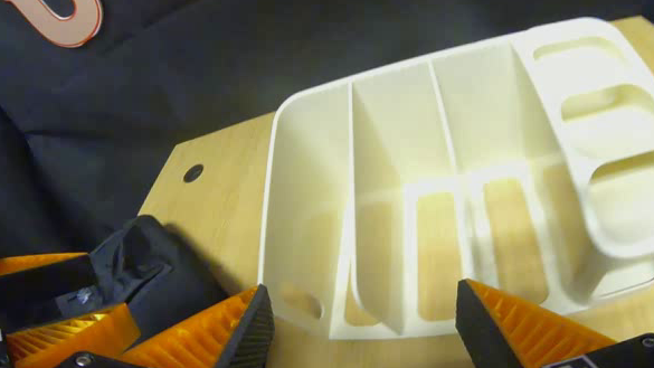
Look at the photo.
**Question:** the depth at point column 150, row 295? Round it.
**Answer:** Roughly 16 inches from the viewpoint.

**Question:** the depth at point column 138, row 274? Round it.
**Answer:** Roughly 17 inches from the viewpoint.

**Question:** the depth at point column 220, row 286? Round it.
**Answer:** Roughly 18 inches from the viewpoint.

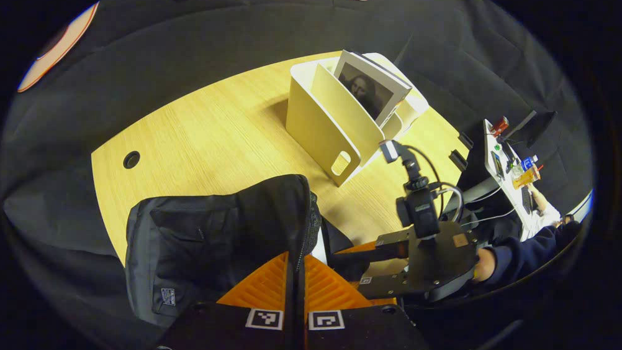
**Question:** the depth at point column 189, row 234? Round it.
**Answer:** Roughly 11 inches from the viewpoint.

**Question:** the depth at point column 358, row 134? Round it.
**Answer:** Roughly 17 inches from the viewpoint.

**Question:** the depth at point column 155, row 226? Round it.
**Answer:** Roughly 10 inches from the viewpoint.

